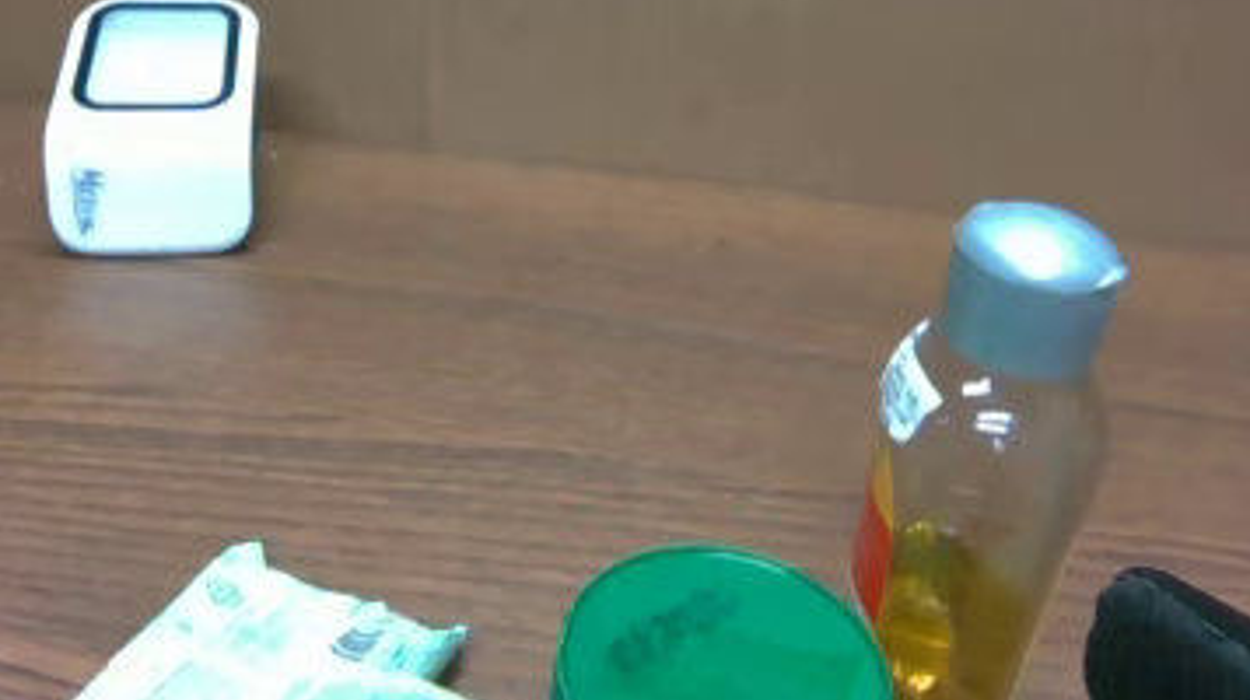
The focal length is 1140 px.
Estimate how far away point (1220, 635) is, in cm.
7.8
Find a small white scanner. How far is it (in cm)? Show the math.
Position in the image: (148, 127)
Opposite edges: (47, 126), (253, 126)
Size in pixels = 253 − 47 = 206 px
Actual size ≈ 8.9 cm
Depth = focal length × actual size / size in pixels = 1140 × 8.9 / 206 = 49.3 cm
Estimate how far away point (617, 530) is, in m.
0.370
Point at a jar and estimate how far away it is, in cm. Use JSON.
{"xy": [723, 684], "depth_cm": 20.9}
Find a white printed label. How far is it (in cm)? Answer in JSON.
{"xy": [912, 397], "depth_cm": 22.9}
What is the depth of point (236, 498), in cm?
37.4
